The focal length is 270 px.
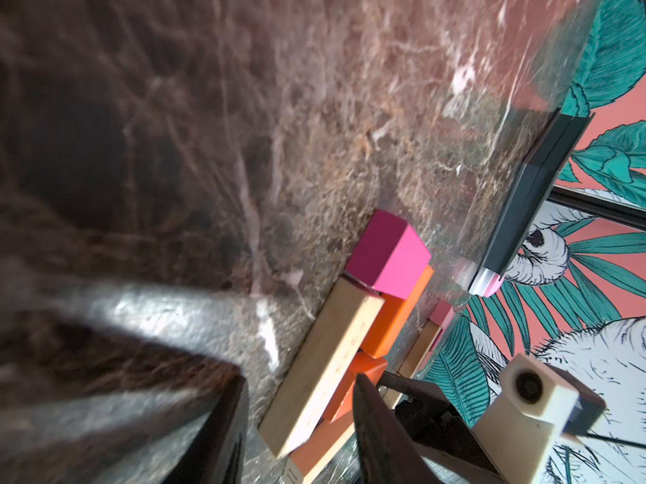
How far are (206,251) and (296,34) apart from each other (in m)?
0.048

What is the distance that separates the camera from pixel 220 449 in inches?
2.52

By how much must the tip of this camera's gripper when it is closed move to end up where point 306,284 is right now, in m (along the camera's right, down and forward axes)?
(0.003, -0.034, 0.004)

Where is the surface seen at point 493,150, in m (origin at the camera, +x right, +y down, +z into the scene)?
(0.136, -0.069, 0.232)

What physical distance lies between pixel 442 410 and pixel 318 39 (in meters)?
0.272

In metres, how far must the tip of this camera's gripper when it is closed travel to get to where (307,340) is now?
0.024

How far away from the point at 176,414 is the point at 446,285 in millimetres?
329

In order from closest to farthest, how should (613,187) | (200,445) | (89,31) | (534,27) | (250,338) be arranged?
(89,31) < (200,445) < (250,338) < (534,27) < (613,187)

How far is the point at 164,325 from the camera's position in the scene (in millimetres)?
61

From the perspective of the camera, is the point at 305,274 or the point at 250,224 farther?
the point at 305,274

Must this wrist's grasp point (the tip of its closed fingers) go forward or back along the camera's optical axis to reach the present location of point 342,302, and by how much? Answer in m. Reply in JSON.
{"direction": "forward", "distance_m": 0.019}

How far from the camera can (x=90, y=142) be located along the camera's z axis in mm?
37

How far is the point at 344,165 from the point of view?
0.286 feet

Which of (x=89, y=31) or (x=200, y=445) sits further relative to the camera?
(x=200, y=445)

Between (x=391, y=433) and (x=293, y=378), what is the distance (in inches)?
2.26

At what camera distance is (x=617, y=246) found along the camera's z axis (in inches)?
27.85

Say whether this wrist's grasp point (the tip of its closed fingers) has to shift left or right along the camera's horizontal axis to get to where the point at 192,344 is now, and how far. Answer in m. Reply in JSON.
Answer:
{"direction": "left", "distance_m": 0.025}

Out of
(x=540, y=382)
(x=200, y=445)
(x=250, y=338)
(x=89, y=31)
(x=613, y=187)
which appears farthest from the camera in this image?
(x=613, y=187)

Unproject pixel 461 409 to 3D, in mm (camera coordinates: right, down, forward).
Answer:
(360, 414, 769)

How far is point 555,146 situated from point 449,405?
34.4 cm

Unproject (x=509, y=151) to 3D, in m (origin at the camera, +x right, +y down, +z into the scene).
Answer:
(0.178, -0.083, 0.280)

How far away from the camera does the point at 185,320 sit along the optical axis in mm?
65

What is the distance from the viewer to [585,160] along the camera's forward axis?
0.619 meters

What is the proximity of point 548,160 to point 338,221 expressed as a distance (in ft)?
1.328

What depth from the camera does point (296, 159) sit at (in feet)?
0.231

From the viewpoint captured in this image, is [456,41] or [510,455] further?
[510,455]

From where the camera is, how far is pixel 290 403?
0.381ft
